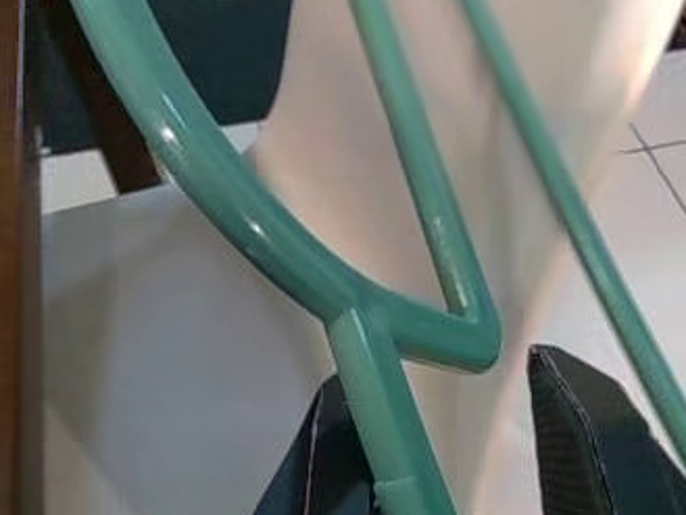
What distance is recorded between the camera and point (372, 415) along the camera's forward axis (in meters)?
0.085

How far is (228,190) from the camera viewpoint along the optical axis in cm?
8.3

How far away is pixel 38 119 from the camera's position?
300mm

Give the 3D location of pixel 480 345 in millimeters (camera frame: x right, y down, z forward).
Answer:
(20, 13, 123)

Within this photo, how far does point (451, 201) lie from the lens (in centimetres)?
14.9

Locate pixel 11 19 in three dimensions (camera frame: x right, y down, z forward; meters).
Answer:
(-0.123, -0.088, 0.321)

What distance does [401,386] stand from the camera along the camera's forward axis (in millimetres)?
87

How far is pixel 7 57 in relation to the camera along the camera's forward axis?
1.000ft

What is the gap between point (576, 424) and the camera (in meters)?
0.088

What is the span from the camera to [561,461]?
0.091 m

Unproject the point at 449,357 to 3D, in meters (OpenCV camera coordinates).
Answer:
(0.015, 0.014, 0.114)

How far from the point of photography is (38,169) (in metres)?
0.282
